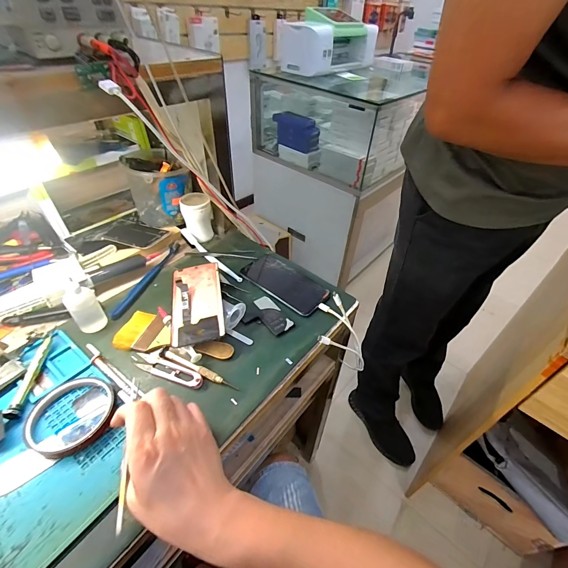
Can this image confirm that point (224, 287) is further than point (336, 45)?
No

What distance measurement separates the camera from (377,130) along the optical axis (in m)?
0.966

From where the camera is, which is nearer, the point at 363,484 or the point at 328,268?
the point at 363,484

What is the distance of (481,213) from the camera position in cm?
53.3

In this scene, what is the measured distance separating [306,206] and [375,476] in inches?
40.33

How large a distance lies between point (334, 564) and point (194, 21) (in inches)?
66.60

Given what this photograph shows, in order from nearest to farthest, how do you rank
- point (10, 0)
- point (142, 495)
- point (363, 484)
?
1. point (142, 495)
2. point (10, 0)
3. point (363, 484)

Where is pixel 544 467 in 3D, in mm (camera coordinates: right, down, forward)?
(691, 485, 786)

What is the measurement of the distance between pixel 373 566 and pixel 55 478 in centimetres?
31.1

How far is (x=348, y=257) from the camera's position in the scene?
49.54 inches

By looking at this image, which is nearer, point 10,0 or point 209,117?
point 10,0

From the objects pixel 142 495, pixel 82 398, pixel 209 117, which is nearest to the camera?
pixel 142 495

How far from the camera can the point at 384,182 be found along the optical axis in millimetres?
1152

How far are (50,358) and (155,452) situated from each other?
237mm

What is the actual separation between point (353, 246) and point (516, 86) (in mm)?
913

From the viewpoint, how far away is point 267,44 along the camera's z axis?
157.7cm

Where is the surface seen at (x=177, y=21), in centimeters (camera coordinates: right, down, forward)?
(-40.8, -101.1, 121.1)

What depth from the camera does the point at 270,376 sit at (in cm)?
40.6

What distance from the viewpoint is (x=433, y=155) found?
51.7 cm

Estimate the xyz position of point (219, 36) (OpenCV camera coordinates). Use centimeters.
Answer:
(-27.8, -108.5, 136.4)

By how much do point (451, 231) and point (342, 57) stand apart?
98.8 cm

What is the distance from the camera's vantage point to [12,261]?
531 millimetres

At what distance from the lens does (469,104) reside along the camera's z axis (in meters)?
0.334
